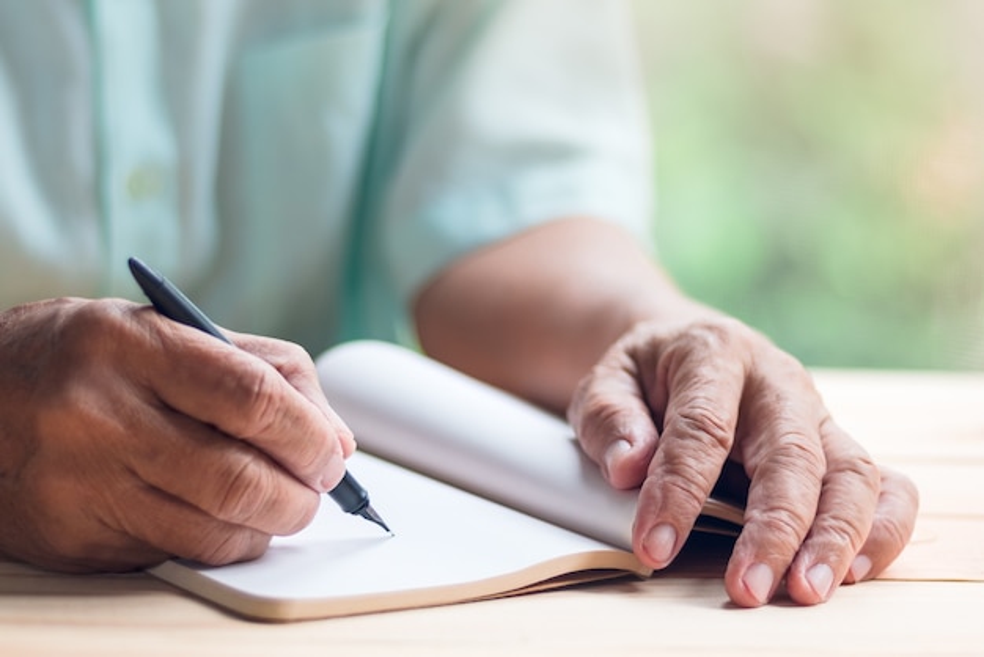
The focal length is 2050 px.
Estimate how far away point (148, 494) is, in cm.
62.7
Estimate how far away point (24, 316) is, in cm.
65.2
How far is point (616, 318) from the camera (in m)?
0.89
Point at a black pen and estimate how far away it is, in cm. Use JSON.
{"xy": [200, 321], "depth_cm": 63.8}
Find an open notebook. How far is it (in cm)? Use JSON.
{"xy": [439, 502], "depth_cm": 71.4}
